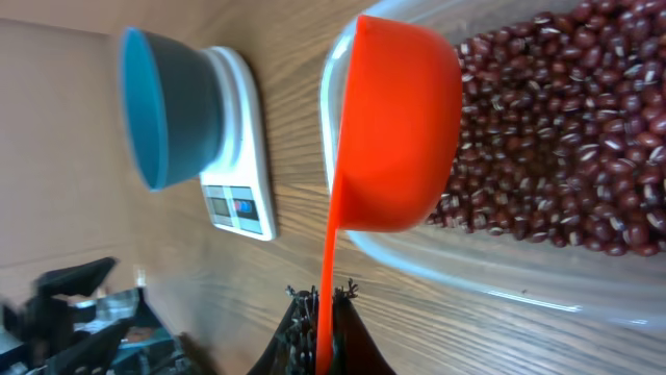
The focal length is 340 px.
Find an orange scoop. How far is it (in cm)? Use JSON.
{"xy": [403, 93], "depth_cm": 9.3}
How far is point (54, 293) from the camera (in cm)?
41.3
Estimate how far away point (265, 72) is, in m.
0.346
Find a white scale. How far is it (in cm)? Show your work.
Position in the image: (234, 176)
Endpoints: (217, 47), (241, 233)
Size in pixels = √((241 - 217)² + (233 - 47)²) = 188 px
Actual size ≈ 21.2 cm
Depth = focal length × actual size / size in pixels = 340 × 21.2 / 188 = 38.3 cm
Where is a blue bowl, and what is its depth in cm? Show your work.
Position in the image: (170, 93)
Endpoints: (157, 36), (187, 179)
Size in pixels = √((187 - 157)² + (179 - 36)²) = 146 px
Actual size ≈ 13.5 cm
Depth = focal length × actual size / size in pixels = 340 × 13.5 / 146 = 31.4 cm
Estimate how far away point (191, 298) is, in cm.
67.3
